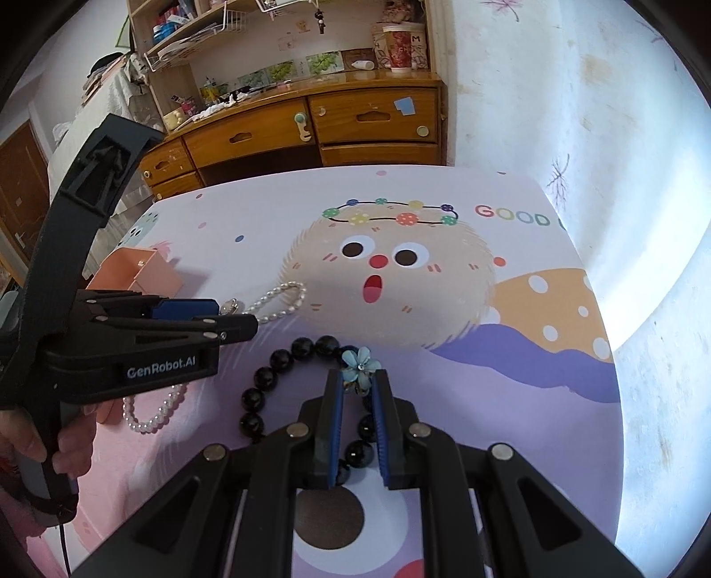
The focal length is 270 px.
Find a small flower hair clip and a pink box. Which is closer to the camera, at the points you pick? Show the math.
Small flower hair clip: pixel (361, 368), depth ≈ 13.6 cm
Pink box: pixel (144, 271), depth ≈ 18.8 cm
Depths: 13.6 < 18.8
Closer to the camera: small flower hair clip
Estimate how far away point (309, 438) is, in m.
0.07
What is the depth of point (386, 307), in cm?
18.5
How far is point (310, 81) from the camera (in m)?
0.67
